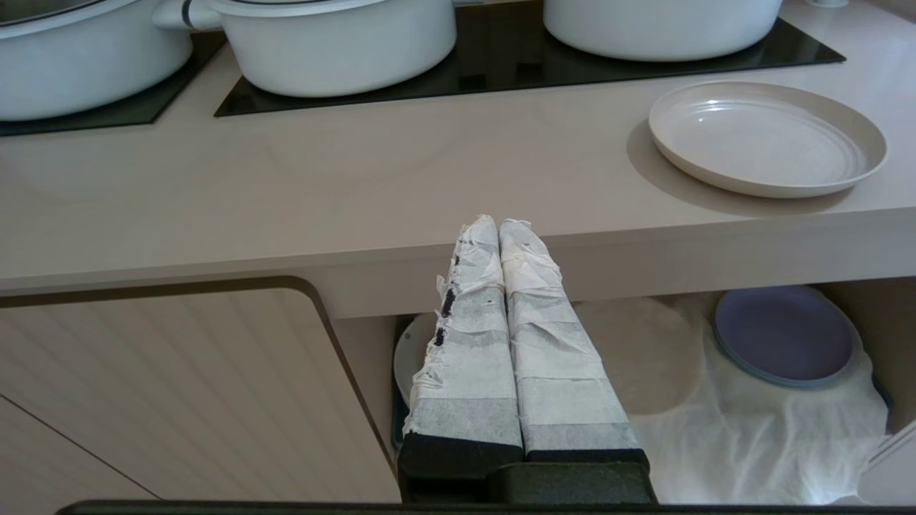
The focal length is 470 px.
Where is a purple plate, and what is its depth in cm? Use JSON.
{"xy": [787, 335], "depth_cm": 78.0}
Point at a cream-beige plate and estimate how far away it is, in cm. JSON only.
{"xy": [768, 140], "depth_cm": 47.0}
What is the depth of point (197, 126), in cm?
59.2
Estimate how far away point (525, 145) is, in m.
0.50
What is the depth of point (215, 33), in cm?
80.6
